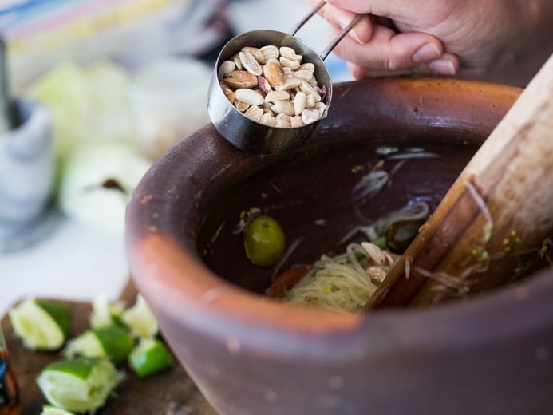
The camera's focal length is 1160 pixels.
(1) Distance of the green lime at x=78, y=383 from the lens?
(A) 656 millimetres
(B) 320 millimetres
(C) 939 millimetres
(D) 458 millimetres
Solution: (A) 656 millimetres
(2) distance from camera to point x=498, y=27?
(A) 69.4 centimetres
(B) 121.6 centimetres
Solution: (A) 69.4 centimetres
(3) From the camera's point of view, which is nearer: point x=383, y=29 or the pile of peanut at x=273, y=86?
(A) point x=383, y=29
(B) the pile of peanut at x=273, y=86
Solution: (B) the pile of peanut at x=273, y=86
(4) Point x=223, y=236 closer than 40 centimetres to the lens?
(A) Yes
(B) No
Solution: (B) No
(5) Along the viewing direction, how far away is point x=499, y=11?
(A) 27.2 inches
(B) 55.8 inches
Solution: (A) 27.2 inches
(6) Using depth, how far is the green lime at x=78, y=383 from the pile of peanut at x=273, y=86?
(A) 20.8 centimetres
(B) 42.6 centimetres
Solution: (A) 20.8 centimetres
